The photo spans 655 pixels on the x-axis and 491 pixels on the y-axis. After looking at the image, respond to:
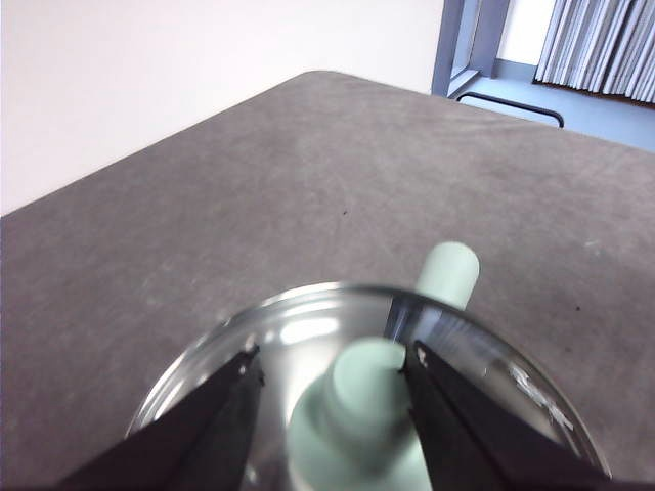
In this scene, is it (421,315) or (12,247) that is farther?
(12,247)

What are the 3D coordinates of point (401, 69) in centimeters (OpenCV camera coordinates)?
(16.9, -45.2, 118.9)

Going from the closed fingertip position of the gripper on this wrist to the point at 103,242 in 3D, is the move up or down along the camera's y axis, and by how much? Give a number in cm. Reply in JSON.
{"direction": "up", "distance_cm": 3.3}

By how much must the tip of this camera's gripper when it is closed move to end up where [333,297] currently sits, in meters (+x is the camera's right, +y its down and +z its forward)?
(-0.002, -0.005, 0.097)

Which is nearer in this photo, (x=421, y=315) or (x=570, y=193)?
(x=421, y=315)

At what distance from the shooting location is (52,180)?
0.526m

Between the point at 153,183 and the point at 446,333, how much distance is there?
44.5 cm

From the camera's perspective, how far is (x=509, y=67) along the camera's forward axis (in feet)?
9.689

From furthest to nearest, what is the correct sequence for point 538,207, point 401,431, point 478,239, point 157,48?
point 157,48 → point 538,207 → point 478,239 → point 401,431

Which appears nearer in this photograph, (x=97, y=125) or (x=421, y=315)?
(x=421, y=315)

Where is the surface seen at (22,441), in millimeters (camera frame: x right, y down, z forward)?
(-203, 127, 301)

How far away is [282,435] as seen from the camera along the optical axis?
7.64 inches

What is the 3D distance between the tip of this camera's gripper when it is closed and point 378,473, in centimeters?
3.6

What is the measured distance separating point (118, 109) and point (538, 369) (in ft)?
1.813

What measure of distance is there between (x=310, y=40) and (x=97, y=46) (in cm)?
41.1

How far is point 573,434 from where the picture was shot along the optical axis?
0.539 feet

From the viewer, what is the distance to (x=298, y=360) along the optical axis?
208 mm

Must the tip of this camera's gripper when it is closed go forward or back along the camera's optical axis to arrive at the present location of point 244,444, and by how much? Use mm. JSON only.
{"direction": "back", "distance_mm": 19}

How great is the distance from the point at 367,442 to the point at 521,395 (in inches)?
3.20

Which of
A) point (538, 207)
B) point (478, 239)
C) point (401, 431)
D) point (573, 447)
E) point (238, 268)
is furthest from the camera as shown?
point (538, 207)

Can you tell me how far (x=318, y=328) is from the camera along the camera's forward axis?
0.215m

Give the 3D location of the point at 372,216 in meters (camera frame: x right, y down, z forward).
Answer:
(0.040, -0.033, 0.506)

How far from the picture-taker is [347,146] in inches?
24.72

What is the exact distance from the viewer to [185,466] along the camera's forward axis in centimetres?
7.5

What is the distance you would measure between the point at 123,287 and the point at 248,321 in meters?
0.252

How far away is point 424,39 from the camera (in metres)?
1.241

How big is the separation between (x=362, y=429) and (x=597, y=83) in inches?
125.50
